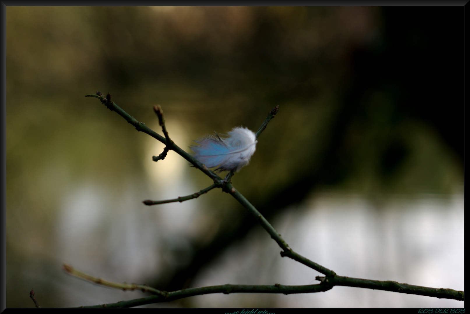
What gripper opening do I need for the white feather at (226, 149) in metres?
0.018 metres
The white feather at (226, 149) is how far from the camera?
Options: 0.024 metres | 0.183 metres | 0.047 metres | 0.093 metres
0.183 metres
The white feather at (226, 149): how long?
Options: 0.036 metres | 0.021 metres
0.036 metres
